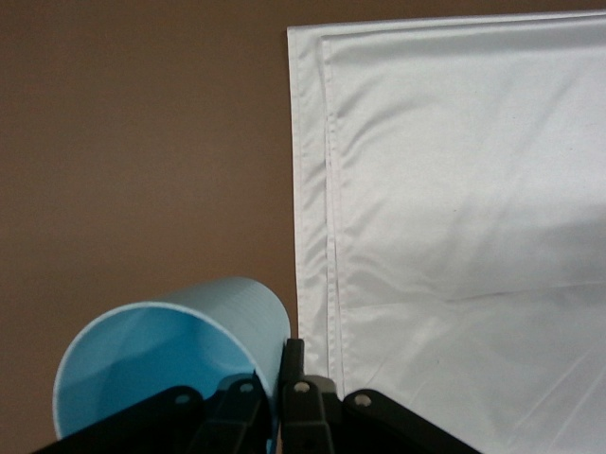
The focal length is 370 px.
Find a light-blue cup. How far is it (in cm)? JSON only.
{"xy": [201, 335], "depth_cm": 20.9}
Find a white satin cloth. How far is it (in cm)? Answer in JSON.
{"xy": [449, 136], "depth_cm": 48.0}
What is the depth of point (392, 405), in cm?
10.9
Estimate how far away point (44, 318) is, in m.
0.52
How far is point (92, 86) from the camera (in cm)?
48.1
